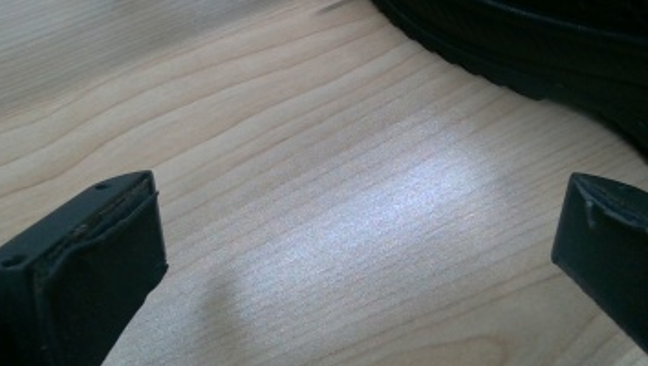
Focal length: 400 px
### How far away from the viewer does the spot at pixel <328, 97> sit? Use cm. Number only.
14.4

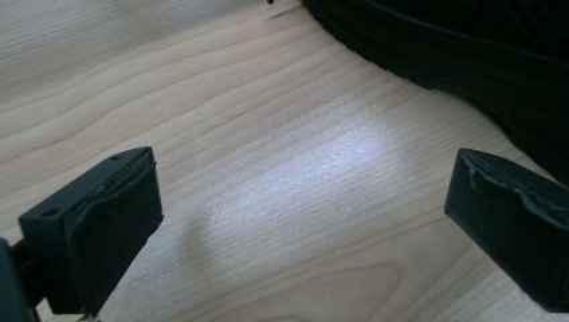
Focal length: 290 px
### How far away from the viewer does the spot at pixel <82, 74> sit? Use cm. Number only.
14.3

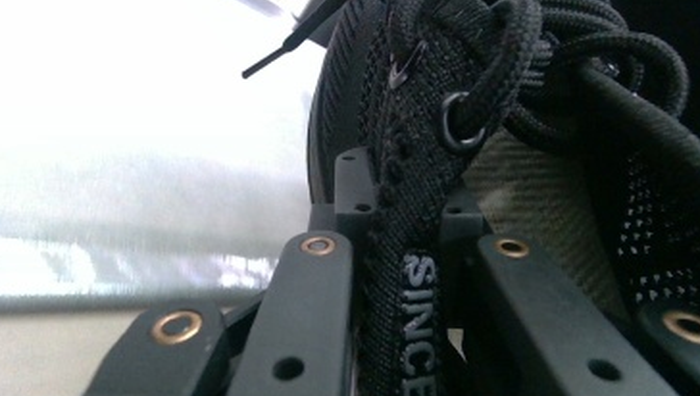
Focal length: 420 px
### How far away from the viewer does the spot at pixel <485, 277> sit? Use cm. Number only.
7.1

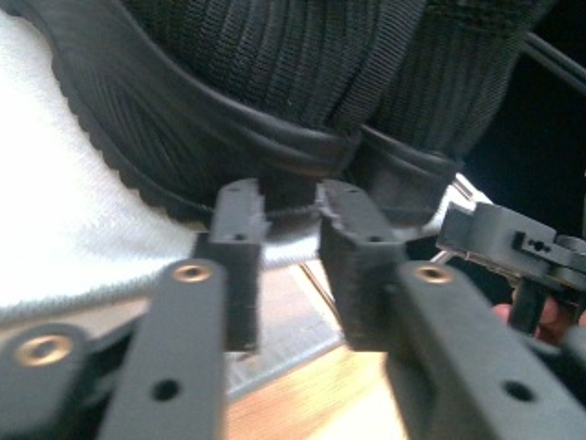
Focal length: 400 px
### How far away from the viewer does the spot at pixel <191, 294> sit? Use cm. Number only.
7.1

